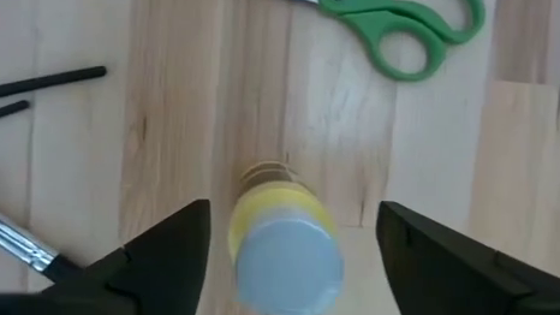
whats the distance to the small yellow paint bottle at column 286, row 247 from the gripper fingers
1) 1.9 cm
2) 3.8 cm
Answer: 1
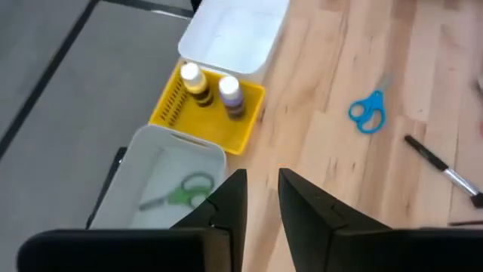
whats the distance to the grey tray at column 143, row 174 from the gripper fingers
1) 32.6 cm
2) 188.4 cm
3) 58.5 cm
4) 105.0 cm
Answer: 1
